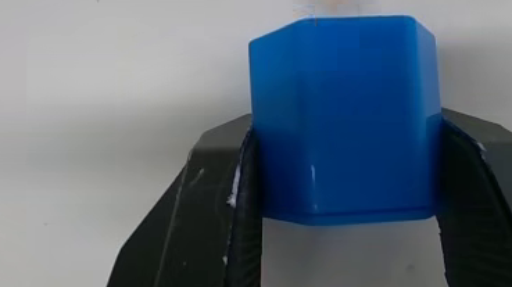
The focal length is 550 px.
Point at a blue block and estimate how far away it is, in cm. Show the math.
Location: (343, 89)
Endpoints: (341, 18), (352, 221)
Size in pixels = √((352 − 341)² + (221 − 18)²) = 203 px
Actual size ≈ 3.0 cm
Depth = focal length × actual size / size in pixels = 550 × 3.0 / 203 = 8.1 cm
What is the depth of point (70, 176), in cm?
10.0
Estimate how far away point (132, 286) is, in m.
0.06
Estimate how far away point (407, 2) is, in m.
0.10
